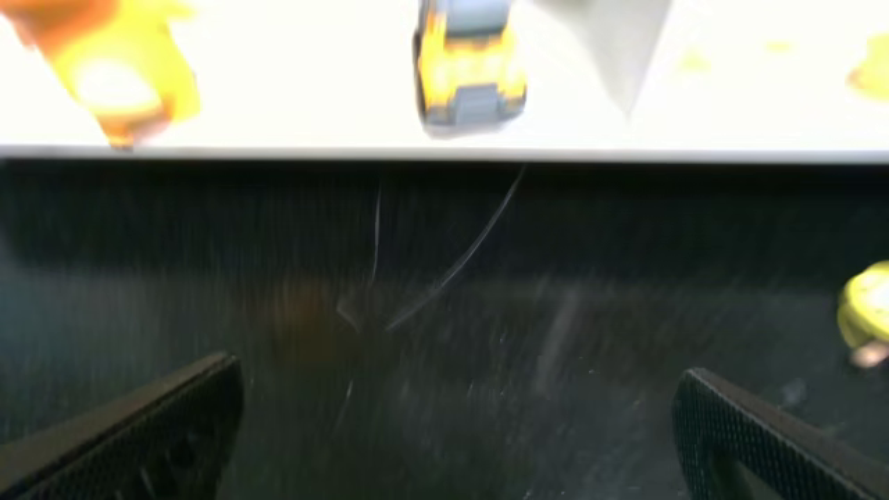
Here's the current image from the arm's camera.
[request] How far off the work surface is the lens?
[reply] 272 millimetres
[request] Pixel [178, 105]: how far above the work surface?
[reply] 110 millimetres
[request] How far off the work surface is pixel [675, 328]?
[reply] 0 millimetres
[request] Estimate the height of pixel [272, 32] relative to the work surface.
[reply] 94 millimetres
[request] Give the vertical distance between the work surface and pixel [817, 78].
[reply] 91 millimetres
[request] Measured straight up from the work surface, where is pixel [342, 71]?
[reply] 93 millimetres
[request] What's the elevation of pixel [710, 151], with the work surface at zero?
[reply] 88 millimetres
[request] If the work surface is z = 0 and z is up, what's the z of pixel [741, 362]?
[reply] 0 millimetres
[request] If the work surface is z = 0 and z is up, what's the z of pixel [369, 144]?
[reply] 92 millimetres
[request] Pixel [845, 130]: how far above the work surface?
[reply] 89 millimetres
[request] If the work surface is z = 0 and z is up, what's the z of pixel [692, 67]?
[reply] 93 millimetres
